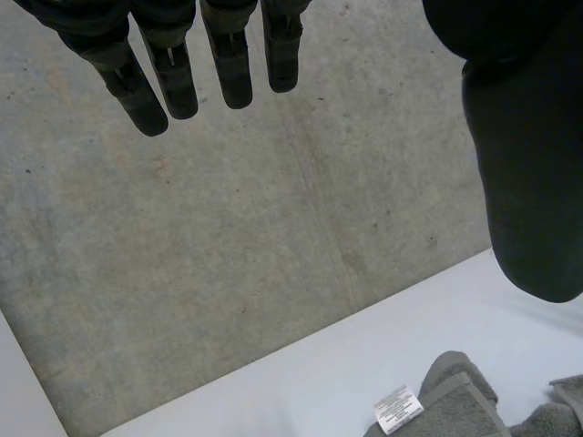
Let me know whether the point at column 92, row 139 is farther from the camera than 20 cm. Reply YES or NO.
YES
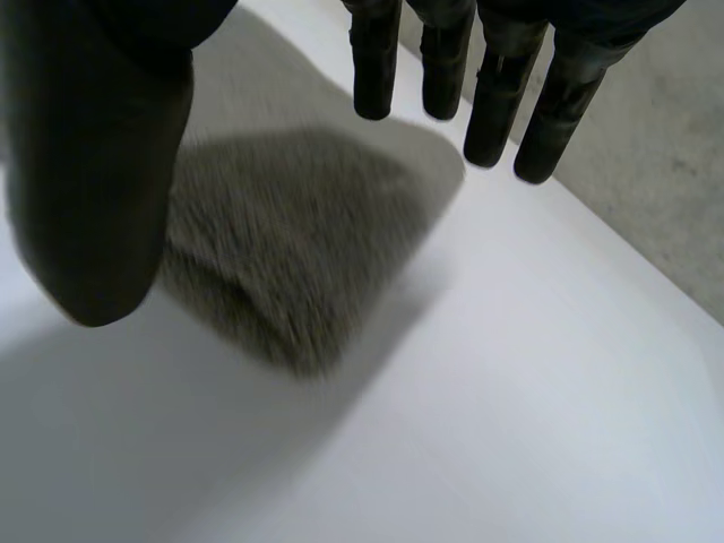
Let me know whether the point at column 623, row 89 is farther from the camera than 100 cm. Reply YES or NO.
NO
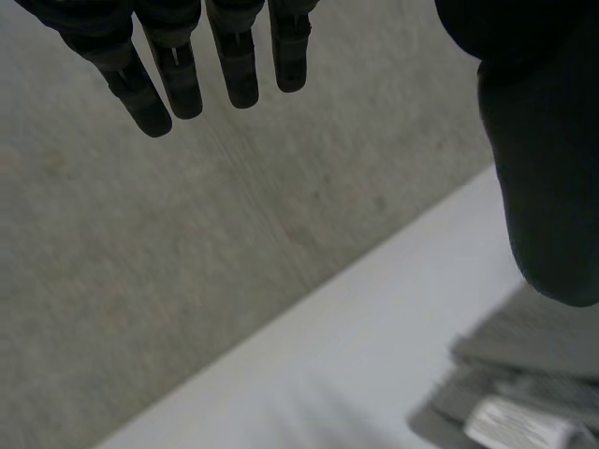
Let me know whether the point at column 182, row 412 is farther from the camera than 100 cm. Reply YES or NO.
NO
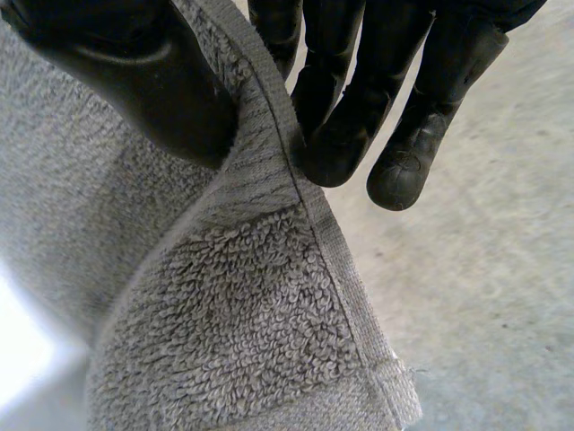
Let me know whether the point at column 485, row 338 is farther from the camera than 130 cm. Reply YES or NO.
NO
